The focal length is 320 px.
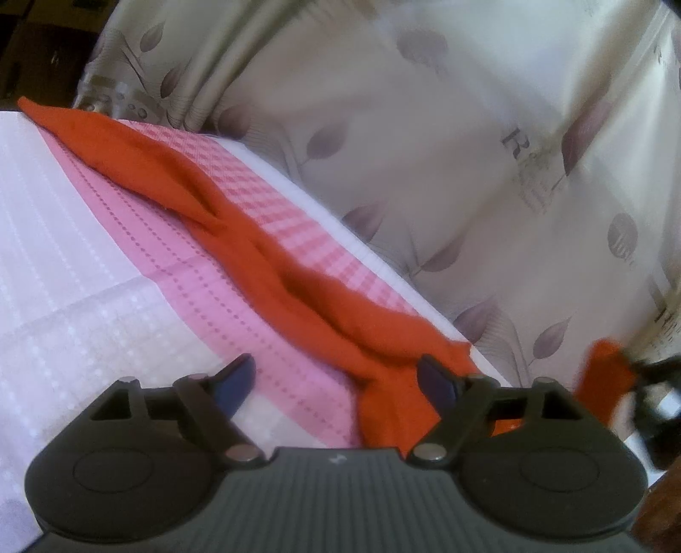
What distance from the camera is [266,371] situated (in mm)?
168

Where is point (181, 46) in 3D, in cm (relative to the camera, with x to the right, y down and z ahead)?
(-35.2, -51.5, 49.7)

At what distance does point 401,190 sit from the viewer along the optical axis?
49.9 cm

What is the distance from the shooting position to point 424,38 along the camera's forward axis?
0.43 metres

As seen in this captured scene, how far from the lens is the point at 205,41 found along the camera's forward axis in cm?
48.6

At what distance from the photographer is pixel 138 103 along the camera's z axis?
528mm

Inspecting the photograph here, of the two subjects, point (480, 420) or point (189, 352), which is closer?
point (480, 420)

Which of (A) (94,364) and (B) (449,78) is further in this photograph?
(B) (449,78)

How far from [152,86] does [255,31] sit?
0.27 meters

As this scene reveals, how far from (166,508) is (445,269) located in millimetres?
515

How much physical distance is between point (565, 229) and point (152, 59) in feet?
3.13

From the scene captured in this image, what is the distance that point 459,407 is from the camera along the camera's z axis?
0.08m

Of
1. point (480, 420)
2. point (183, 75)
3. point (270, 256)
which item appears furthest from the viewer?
point (183, 75)

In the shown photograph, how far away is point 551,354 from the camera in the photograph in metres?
0.49

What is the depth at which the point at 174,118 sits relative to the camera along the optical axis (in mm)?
505

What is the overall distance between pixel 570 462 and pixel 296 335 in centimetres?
17.3

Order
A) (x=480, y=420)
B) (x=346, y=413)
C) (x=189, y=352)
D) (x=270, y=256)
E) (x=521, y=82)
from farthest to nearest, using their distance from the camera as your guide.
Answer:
1. (x=521, y=82)
2. (x=270, y=256)
3. (x=346, y=413)
4. (x=189, y=352)
5. (x=480, y=420)

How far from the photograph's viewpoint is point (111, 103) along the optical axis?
0.52m

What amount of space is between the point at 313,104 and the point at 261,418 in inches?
20.15

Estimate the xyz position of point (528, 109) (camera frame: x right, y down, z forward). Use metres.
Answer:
(0.326, -0.287, 0.413)

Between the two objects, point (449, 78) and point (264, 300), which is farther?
point (449, 78)

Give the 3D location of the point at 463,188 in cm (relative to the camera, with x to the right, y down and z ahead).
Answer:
(20.9, -14.7, 48.6)

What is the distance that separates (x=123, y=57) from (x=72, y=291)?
771mm
